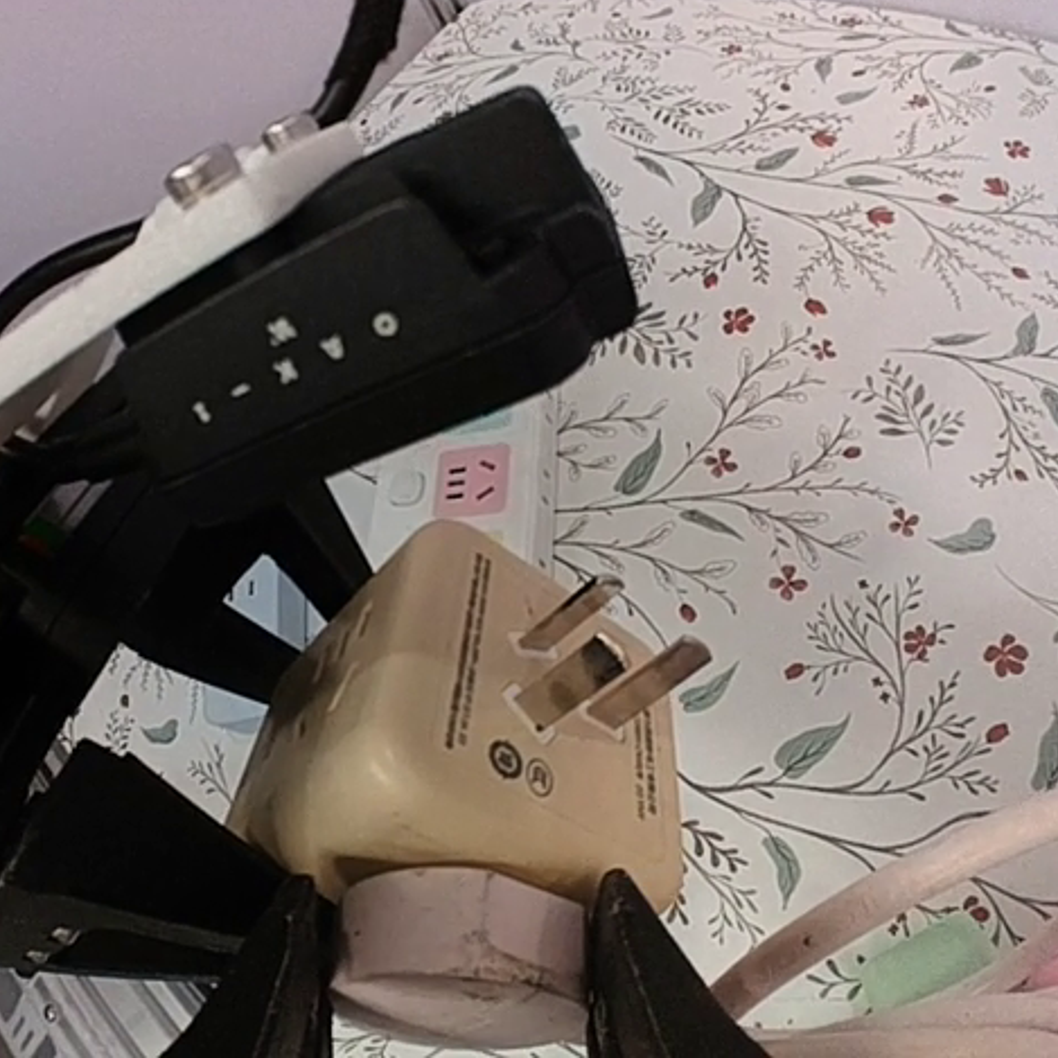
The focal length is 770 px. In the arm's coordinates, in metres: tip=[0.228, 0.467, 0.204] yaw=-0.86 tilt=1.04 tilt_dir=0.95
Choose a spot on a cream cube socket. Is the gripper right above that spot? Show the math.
Cream cube socket: at (472, 720)
Where the gripper would land: (456, 910)
Error right in the image: about 0.007 m
Error up in the image: about 0.023 m
Image right, in the arm's axes = (cos(yaw), sin(yaw)) = (cos(-0.86), sin(-0.86)) = (0.652, -0.758)
Image up, in the arm's axes = (-sin(yaw), cos(yaw)) = (0.758, 0.652)
Move = error right * image right + error up * image up = 0.007 * (0.652, -0.758) + 0.023 * (0.758, 0.652) = (0.022, 0.010) m
Target = tip + move = (0.228, 0.467) + (0.022, 0.010) = (0.250, 0.477) m
Distance to move = sqrt(0.022^2 + 0.010^2) = 0.024 m
Lined up (within 0.02 m)? 0.024 >= 0.02, so no
